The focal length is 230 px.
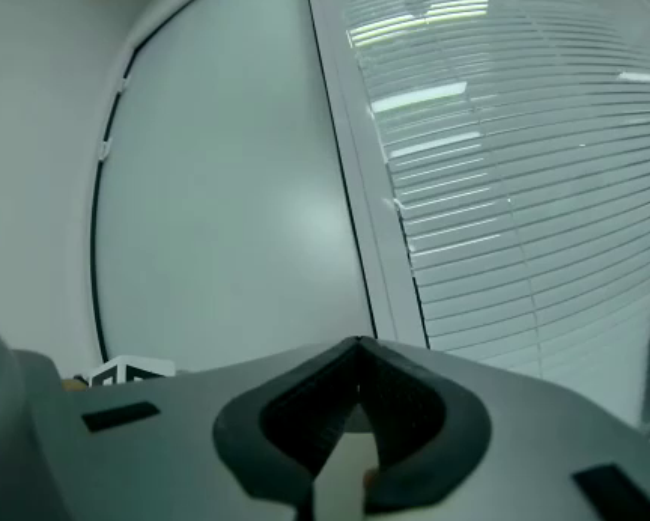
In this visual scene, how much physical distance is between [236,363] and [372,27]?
0.645m

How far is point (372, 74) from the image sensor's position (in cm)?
27.6

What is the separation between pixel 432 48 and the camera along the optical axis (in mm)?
243

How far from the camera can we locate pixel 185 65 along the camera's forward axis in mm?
466

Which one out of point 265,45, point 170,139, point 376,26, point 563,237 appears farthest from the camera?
point 170,139

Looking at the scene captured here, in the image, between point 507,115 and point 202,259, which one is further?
point 202,259

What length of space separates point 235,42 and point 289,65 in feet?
0.746

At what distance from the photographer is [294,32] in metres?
0.339

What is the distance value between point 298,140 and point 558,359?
0.526 metres

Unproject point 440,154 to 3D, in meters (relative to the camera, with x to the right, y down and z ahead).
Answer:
(0.151, -0.139, 0.254)

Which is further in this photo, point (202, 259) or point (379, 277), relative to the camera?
point (202, 259)

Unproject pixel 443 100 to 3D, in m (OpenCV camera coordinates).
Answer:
(0.164, -0.228, 0.246)

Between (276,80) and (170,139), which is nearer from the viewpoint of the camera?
(276,80)

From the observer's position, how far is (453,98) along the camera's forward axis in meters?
0.240

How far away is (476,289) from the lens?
24.9 cm

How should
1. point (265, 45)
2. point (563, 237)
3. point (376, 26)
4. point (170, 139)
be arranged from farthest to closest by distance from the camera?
1. point (170, 139)
2. point (265, 45)
3. point (376, 26)
4. point (563, 237)

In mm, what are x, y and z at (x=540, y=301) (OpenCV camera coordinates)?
(280, 67, 222)

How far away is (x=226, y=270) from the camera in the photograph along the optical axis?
389mm

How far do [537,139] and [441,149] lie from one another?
0.149 m

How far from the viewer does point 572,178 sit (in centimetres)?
18.8

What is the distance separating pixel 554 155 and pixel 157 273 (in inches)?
30.01

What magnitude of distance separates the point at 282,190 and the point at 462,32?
1.364ft

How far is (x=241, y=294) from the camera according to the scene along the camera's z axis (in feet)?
1.242
